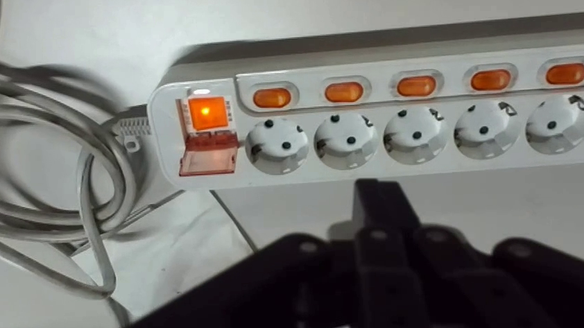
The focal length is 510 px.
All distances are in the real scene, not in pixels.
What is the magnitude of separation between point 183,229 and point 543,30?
28.0 cm

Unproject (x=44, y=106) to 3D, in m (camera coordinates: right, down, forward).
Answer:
(-0.157, -0.037, 0.322)

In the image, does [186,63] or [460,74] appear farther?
[186,63]

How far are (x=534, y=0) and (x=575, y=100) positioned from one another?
0.065 meters

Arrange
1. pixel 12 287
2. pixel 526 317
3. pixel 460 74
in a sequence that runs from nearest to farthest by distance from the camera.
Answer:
pixel 526 317, pixel 460 74, pixel 12 287

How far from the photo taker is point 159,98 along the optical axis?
29.7 cm

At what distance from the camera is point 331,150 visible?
0.326 meters

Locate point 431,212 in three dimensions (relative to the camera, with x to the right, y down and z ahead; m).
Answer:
(0.105, 0.037, 0.384)

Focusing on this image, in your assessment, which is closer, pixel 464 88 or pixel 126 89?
pixel 464 88

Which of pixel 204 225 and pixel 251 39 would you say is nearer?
pixel 251 39

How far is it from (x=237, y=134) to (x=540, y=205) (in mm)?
234

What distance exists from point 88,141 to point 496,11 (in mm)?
264

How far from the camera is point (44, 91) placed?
1.109ft

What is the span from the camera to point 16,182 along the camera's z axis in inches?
14.64

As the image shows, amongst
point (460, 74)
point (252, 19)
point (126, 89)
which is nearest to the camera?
point (460, 74)

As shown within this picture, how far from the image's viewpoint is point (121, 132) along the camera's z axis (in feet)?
1.089

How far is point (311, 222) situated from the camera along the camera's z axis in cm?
38.8

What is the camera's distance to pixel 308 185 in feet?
1.218

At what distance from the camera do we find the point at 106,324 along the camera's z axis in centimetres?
43.9

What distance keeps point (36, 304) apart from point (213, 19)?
0.951 feet

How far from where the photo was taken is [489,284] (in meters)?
0.101

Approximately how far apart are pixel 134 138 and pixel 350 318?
24.5cm

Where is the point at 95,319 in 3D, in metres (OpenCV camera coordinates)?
(-0.168, 0.133, 0.436)
